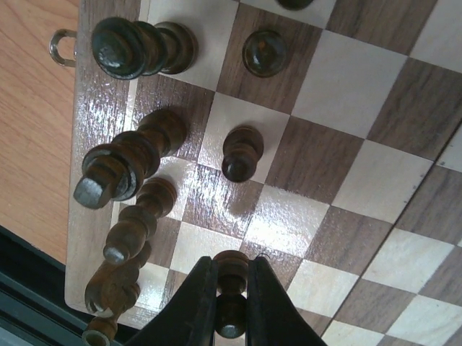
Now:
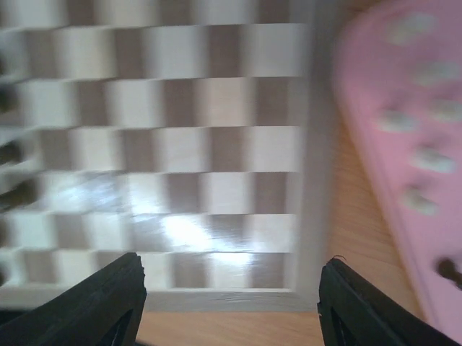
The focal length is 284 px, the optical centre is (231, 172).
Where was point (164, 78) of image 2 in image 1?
out of view
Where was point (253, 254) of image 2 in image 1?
out of view
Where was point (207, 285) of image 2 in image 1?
out of view
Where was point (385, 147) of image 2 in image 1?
out of view
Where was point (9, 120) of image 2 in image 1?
[254, 89]
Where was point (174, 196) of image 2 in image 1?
[446, 277]
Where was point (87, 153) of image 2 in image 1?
[359, 182]
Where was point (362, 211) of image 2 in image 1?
out of view
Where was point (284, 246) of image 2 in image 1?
out of view
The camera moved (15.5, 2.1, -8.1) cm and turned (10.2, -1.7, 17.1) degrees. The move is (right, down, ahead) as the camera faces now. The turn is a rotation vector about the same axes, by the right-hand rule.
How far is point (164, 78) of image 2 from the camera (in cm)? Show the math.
In image 1: out of view, so can't triangulate
Depth by eye: about 17.8 cm
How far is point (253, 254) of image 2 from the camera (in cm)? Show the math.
In image 1: out of view, so can't triangulate
Depth by eye: about 20.8 cm
